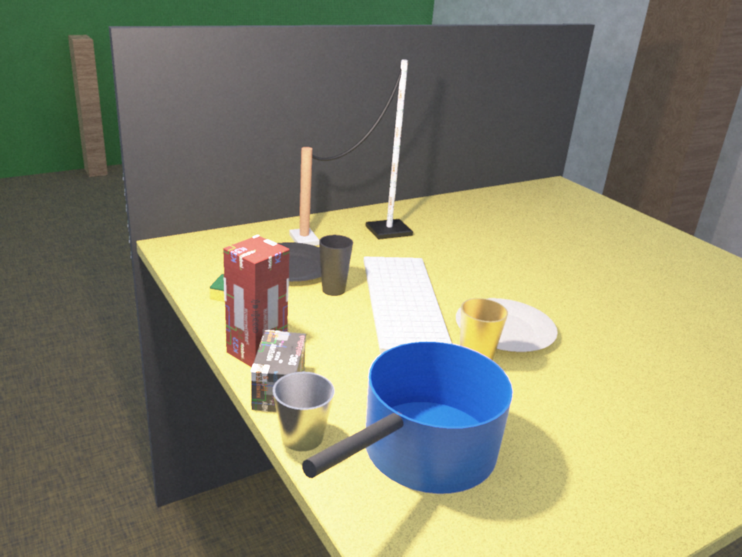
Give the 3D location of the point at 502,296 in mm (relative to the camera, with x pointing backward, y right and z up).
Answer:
(-1426, 273, -38)

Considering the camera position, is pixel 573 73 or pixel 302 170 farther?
pixel 573 73

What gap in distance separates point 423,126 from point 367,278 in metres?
0.557

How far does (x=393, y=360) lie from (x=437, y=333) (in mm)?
236

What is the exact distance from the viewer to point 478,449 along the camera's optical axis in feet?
2.947

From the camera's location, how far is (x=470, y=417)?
1.063 m

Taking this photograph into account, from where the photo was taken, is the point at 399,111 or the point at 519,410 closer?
the point at 519,410

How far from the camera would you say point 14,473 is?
1971 mm

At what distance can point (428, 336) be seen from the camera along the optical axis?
1.237m

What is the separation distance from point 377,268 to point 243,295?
0.431 m

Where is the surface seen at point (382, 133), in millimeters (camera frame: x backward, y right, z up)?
(-1743, 30, 367)

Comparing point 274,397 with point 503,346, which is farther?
point 503,346

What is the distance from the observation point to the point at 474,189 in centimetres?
198.7

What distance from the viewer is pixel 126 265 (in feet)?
10.266

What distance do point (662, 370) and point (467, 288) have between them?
0.412 meters

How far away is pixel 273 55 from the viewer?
1.505 meters

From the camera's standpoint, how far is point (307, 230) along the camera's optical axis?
62.02 inches

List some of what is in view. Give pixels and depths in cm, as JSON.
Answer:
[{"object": "cup", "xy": [335, 263], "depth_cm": 133.3}, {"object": "pot", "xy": [431, 398], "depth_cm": 108.5}]
